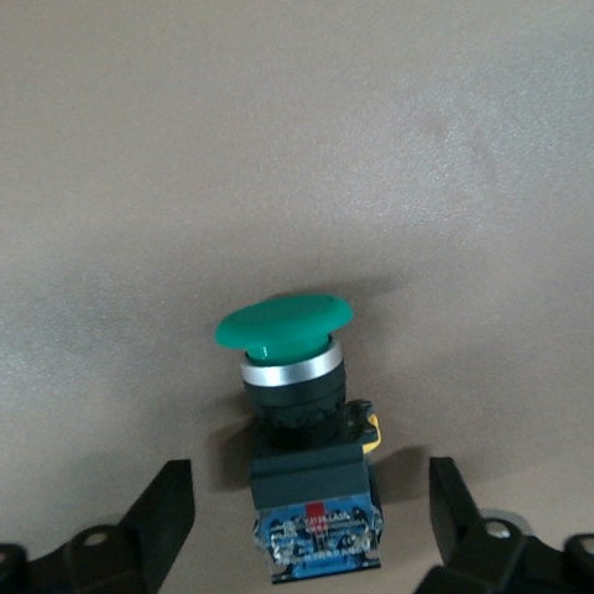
How far the fingers are from the green cap near (282, 331)?
a) 5.9 cm
b) 10.5 cm
a
